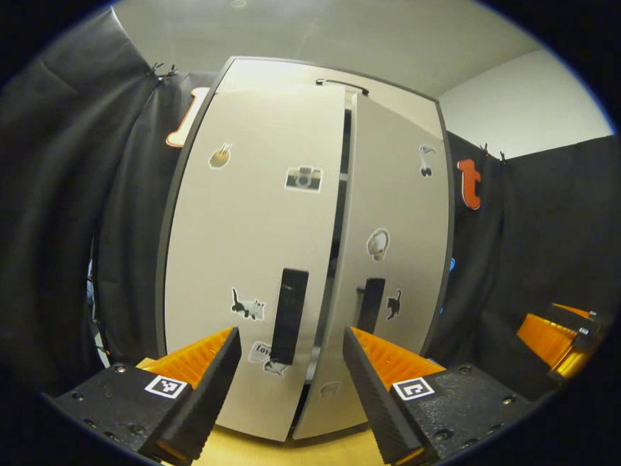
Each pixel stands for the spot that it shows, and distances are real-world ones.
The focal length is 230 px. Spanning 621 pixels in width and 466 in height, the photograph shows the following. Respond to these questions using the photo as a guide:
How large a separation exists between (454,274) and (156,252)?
1170 millimetres

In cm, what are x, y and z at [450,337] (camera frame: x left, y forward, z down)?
(-71.3, 86.9, 59.1)

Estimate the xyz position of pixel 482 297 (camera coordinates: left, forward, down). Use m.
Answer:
(-0.897, 0.883, 0.377)

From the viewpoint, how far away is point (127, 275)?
54.5 centimetres

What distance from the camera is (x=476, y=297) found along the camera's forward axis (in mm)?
877

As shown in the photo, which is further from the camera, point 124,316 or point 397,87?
point 124,316

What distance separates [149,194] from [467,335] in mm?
1598

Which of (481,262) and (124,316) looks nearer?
(124,316)

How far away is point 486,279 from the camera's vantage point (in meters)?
0.881

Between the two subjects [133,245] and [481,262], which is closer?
[133,245]

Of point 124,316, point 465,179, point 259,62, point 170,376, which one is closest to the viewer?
point 170,376

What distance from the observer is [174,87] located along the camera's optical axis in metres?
0.598

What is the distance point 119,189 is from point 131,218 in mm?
116

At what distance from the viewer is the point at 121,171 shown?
0.517 metres

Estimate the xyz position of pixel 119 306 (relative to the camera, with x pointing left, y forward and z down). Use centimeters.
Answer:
(61.3, 50.5, 27.9)

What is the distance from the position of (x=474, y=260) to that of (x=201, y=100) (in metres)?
1.363

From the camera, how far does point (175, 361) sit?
0.085m

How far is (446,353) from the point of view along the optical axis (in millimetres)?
875

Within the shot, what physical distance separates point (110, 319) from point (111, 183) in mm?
501

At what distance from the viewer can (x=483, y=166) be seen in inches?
33.83

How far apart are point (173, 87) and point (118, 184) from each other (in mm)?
494

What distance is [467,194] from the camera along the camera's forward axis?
834mm

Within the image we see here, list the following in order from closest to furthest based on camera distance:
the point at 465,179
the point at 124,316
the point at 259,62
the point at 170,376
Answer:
the point at 170,376 → the point at 259,62 → the point at 124,316 → the point at 465,179
